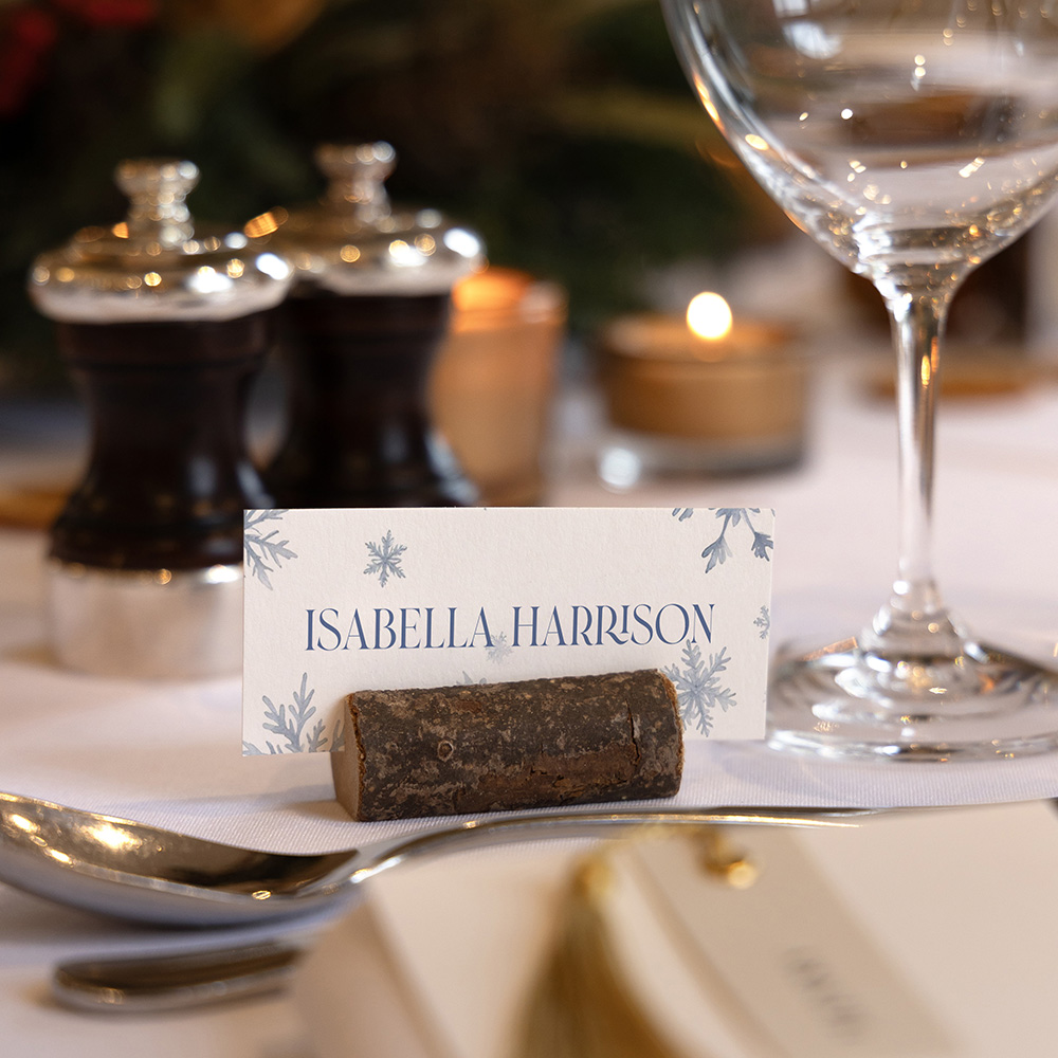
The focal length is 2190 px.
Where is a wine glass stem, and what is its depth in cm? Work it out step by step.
Pixel: (916, 479)
Edge pixels: (913, 654), (919, 289)
Size in the image = sqrt((919 - 913)^2 + (654 - 289)^2) = 365 px
True size ≈ 7.1 cm
Distance from the camera = focal length * true size / size in the image = 2190 * 7.1 / 365 = 42.6 cm
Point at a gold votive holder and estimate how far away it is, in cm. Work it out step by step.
Pixel: (500, 381)
Edge pixels: (494, 504), (505, 269)
Size in the image = sqrt((505 - 494)^2 + (504 - 269)^2) = 235 px
True size ≈ 6.4 cm
Distance from the camera = focal length * true size / size in the image = 2190 * 6.4 / 235 = 59.6 cm
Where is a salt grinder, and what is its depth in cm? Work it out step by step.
Pixel: (157, 431)
Edge pixels: (148, 676), (169, 164)
Size in the image = sqrt((169 - 148)^2 + (676 - 164)^2) = 512 px
True size ≈ 10.6 cm
Distance from the camera = focal length * true size / size in the image = 2190 * 10.6 / 512 = 45.3 cm
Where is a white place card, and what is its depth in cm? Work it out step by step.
Pixel: (500, 608)
Edge pixels: (247, 617), (767, 600)
Size in the image = sqrt((767 - 247)^2 + (617 - 600)^2) = 520 px
True size ≈ 9.2 cm
Distance from the camera = focal length * true size / size in the image = 2190 * 9.2 / 520 = 38.7 cm
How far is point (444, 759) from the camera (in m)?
0.368
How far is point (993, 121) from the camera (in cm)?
39.9
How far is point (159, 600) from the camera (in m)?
0.452
